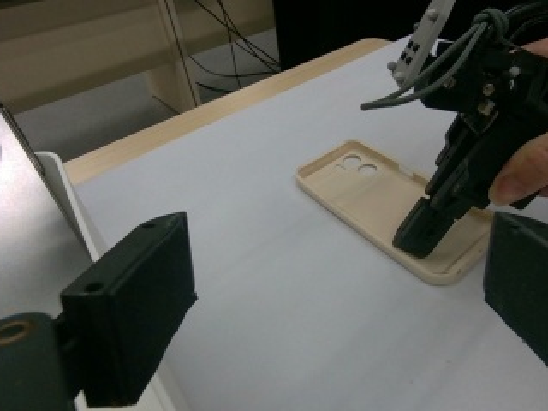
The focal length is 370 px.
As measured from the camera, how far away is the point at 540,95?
0.556 feet

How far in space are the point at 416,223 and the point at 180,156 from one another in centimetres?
26.5

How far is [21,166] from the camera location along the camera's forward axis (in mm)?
246

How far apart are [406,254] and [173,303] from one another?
0.21 m

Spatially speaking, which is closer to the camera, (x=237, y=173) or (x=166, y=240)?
(x=166, y=240)

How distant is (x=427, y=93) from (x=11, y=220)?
25.9 cm

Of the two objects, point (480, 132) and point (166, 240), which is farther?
point (480, 132)

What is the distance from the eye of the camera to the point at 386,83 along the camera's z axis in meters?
0.48

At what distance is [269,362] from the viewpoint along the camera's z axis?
0.723 ft

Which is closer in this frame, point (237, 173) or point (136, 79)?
point (237, 173)

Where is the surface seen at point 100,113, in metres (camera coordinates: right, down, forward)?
(-0.954, -0.508, 2.150)

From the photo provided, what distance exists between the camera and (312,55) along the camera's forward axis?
1.56m

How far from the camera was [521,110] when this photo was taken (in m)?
0.17

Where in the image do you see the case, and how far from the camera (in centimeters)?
(367, 194), 32.1 centimeters

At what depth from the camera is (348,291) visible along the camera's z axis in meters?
0.25

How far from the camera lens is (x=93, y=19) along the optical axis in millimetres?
1435

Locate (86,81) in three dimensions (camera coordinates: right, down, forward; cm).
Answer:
(-73.7, -49.2, 154.2)

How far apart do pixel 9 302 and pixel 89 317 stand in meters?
0.23
